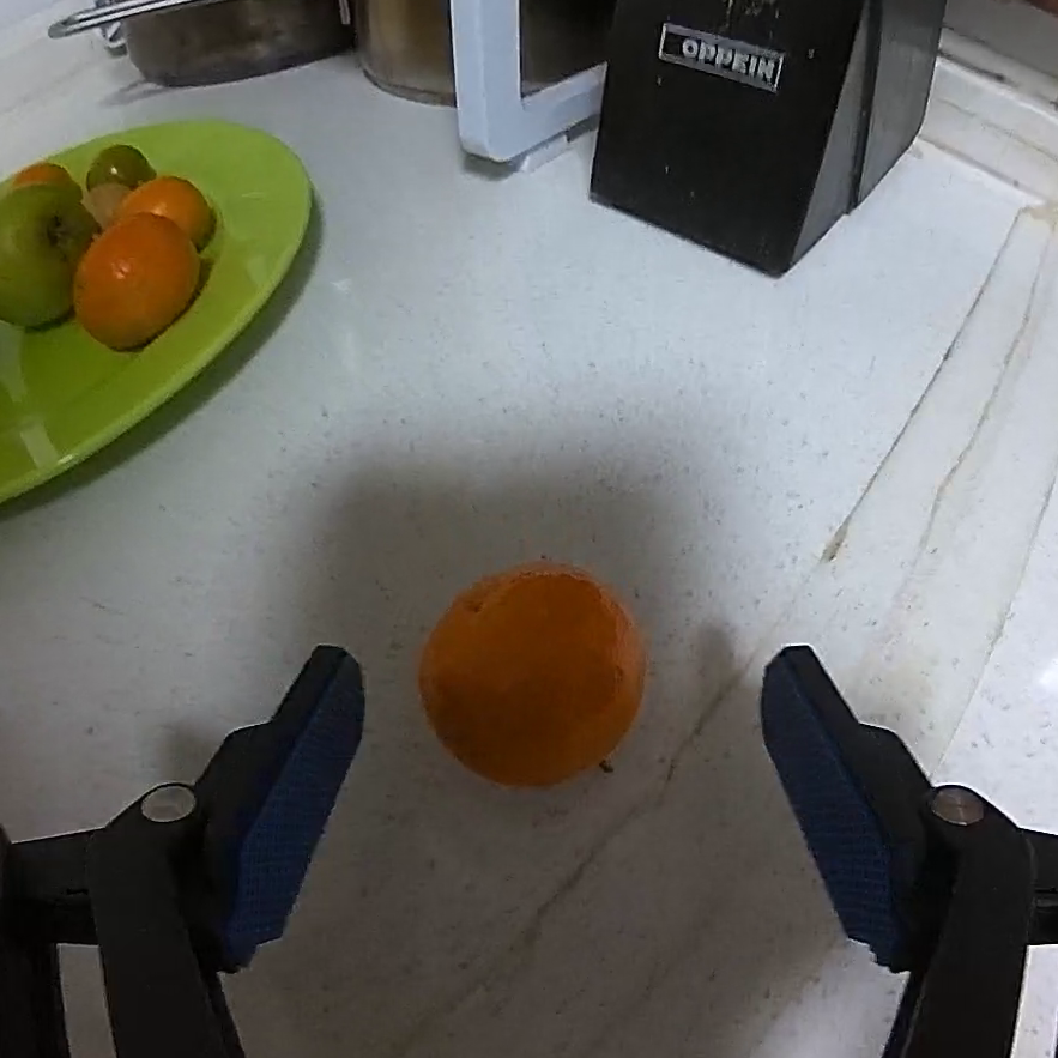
If a tool sweeps the orange at (534, 661) rightward in the camera image, does the orange at (534, 661) get closer to the green apple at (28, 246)? no
If a line-scan sensor read this frame column by column starting from the left edge, which would it capture first, the small fruit at (168, 197) or the orange at (534, 661)? the small fruit
If the green apple slid into the black knife block at (754, 115), which way would the black knife block at (754, 115) get knocked from the camera's view, left or right? right
Is it accurate to tell a viewer of this photo that the small fruit at (168, 197) sits on the left side of the black knife block at (754, 115)? yes
In pixel coordinates where y counts downward from the top row, which of the green apple or the orange at (534, 661) has the smaller y value? the green apple
